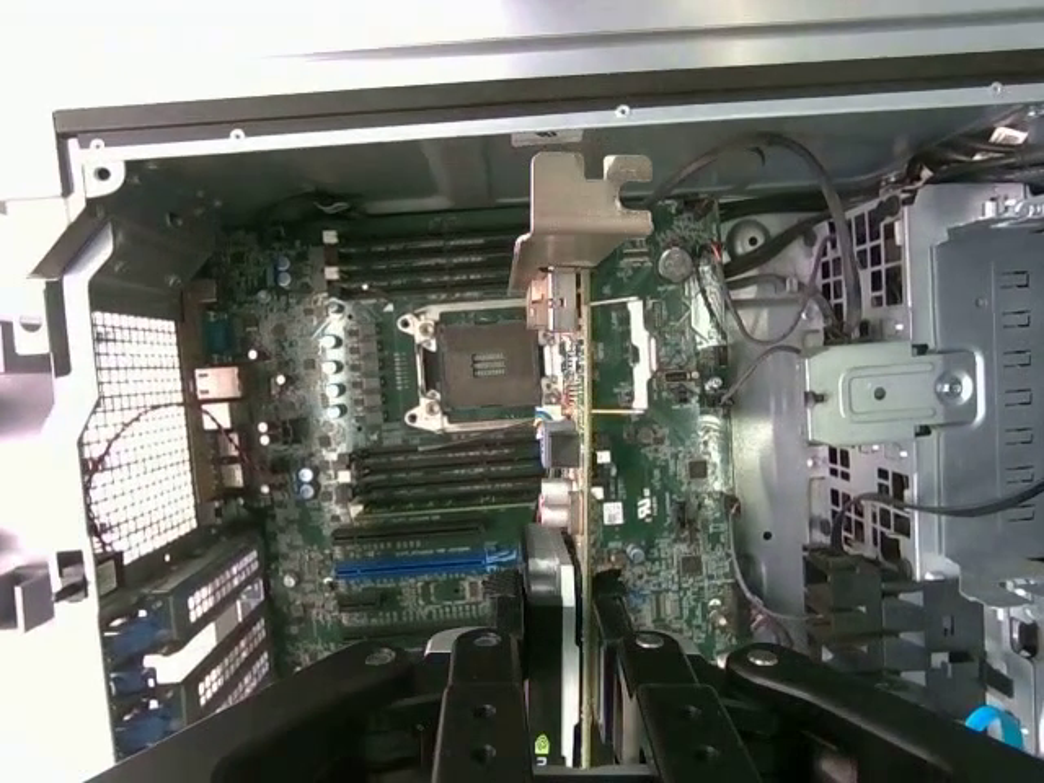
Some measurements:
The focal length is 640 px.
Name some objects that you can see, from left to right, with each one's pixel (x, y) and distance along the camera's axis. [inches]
- black cable: [95, 529], 9.7 in
- green motherboard: [393, 447], 14.9 in
- black memory slot: [426, 245], 14.8 in
- black memory slot: [444, 491], 15.0 in
- black memory slot: [460, 281], 14.9 in
- black memory slot: [464, 472], 15.0 in
- blue expansion slot: [468, 561], 15.1 in
- CPU socket: [470, 377], 14.9 in
- black memory slot: [498, 258], 14.8 in
- black memory slot: [524, 495], 15.1 in
- black memory slot: [526, 447], 15.0 in
- black cable: [739, 266], 15.5 in
- silver metal bracket: [870, 393], 12.1 in
- black cable: [995, 506], 11.7 in
- black cable: [1031, 157], 11.2 in

